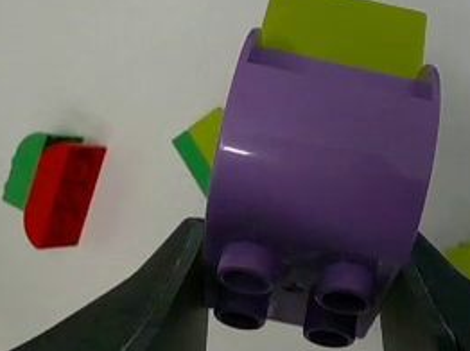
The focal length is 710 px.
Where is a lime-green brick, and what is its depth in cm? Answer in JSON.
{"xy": [322, 24], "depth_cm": 13.4}
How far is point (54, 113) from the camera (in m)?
0.439
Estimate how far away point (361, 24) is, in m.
0.135
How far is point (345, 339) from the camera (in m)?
0.128
